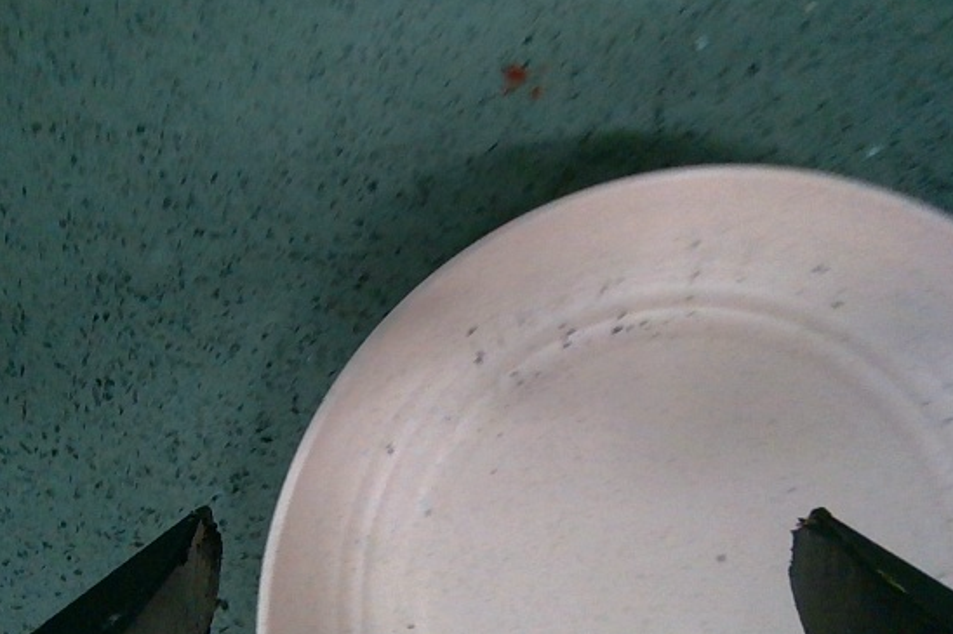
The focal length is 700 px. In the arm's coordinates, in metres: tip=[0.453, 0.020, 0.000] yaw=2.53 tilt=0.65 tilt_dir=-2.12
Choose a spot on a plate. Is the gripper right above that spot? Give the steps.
Plate: at (548, 490)
Going straight down, the gripper lands at: (483, 509)
Error right in the picture ≈ 0.017 m
Error up in the picture ≈ 0.005 m
Picture right, in the arm's axes = (cos(yaw), sin(yaw)) = (cos(2.53), sin(2.53)) = (-0.819, 0.574)
Picture up, in the arm's axes = (-sin(yaw), cos(yaw)) = (-0.574, -0.819)
Move = error right × picture right + error up × picture up = 0.017 × (-0.819, 0.574) + 0.005 × (-0.574, -0.819) = (-0.017, 0.006) m
Target = tip + move = (0.453, 0.020) + (-0.017, 0.006) = (0.436, 0.026) m
Distance to move = √((-0.017)² + 0.006²) = 0.018 m
Lined up (within 0.02 m)? 0.018 < 0.02, so yes
